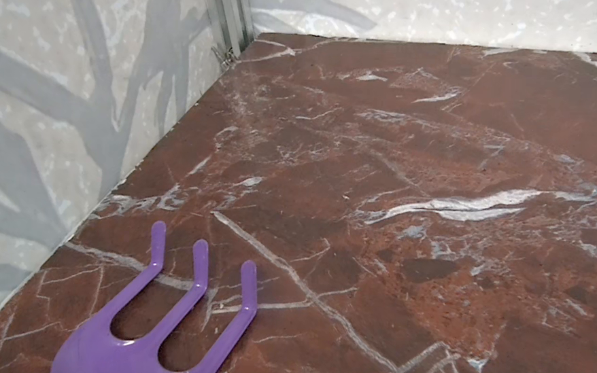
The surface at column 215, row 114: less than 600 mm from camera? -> Yes
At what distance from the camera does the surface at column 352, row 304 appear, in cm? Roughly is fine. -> 22 cm
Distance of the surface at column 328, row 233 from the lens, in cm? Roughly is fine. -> 25 cm
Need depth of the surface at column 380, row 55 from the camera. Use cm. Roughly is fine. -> 40 cm
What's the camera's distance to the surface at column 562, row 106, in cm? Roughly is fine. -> 31 cm
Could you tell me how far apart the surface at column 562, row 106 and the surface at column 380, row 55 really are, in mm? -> 148 mm
